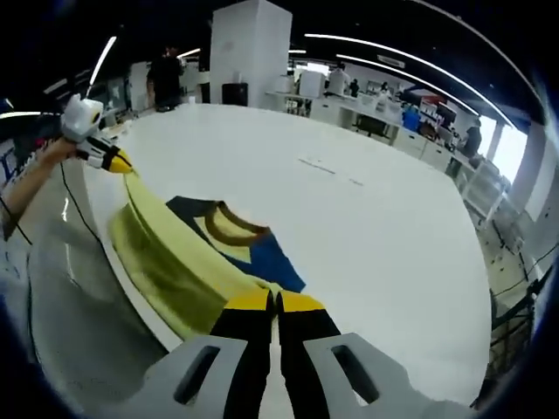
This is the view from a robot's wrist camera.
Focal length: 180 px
The 3D distance between the spot at (231, 305) and the spot at (206, 182) comes to 413 mm.
The depth of the spot at (219, 61) exceeds that of the spot at (116, 198) by 1953 mm.
Measured from the camera, the spot at (196, 188) is 427 mm away.
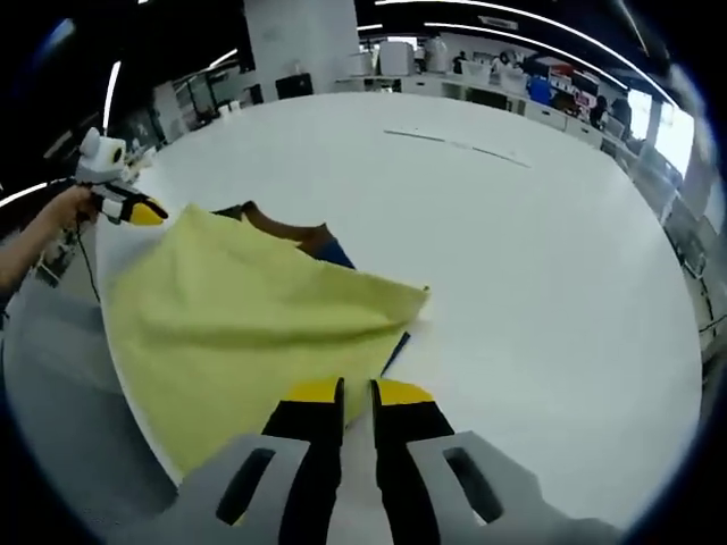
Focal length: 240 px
The 3D distance between the spot at (325, 261) and the spot at (276, 91) comes to 3346 mm.
Measured from the camera, the spot at (219, 320) is 157 mm away.
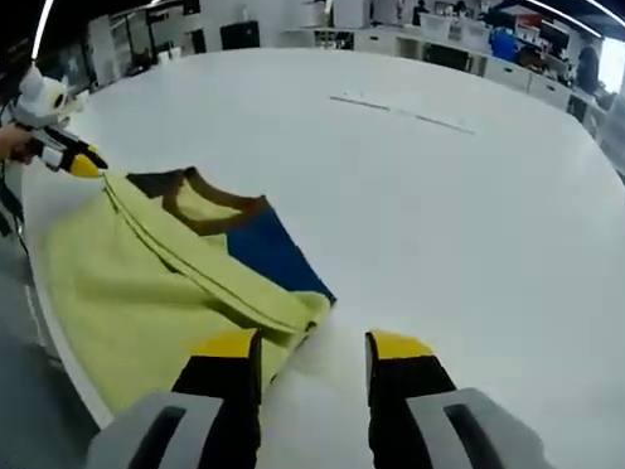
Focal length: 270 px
The 3D distance between the spot at (106, 274) and the spot at (328, 223) comes to 219 mm.
Measured from the camera, the spot at (449, 225) is 234 mm away.
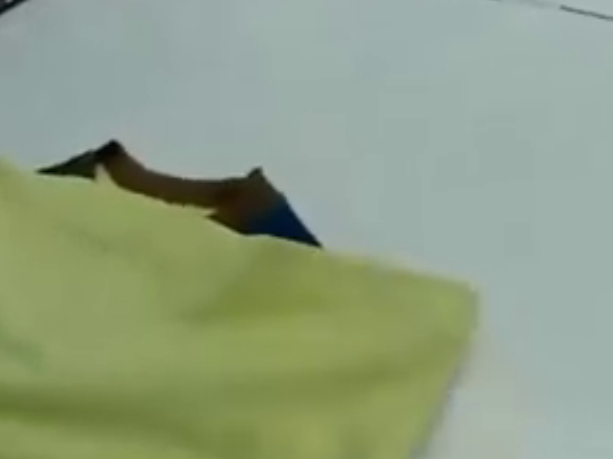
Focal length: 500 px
The 3D distance between the spot at (91, 292) and the spot at (443, 278) comes to 145 mm.
Measured from the camera, the spot at (91, 292) is 201 mm away.
